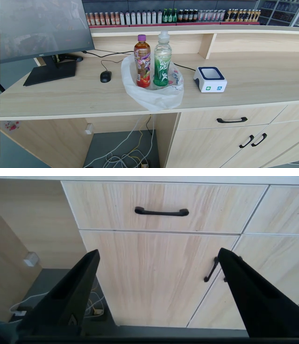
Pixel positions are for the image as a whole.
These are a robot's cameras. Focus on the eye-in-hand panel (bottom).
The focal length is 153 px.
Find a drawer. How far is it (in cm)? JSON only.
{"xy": [116, 204], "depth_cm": 36.8}
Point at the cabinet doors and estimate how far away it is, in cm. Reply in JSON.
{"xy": [154, 279], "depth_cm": 62.0}
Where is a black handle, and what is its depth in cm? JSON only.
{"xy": [162, 213], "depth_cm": 37.4}
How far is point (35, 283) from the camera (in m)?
1.28
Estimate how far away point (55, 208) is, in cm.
94.1
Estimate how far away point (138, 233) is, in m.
0.44
